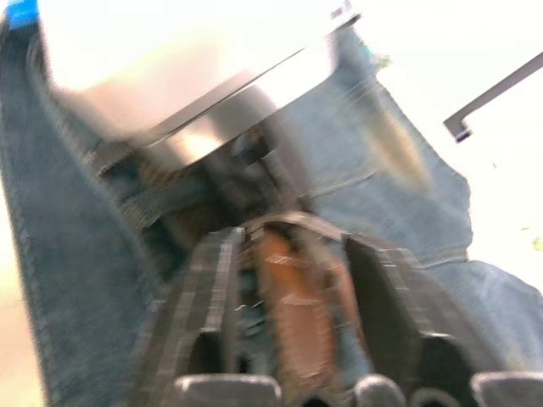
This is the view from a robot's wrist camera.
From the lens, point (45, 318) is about 110 mm away.
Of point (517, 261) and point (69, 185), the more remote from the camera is point (517, 261).
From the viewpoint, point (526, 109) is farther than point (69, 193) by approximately 494 mm.
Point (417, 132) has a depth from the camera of 430 mm.
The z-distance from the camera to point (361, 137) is 316 mm.
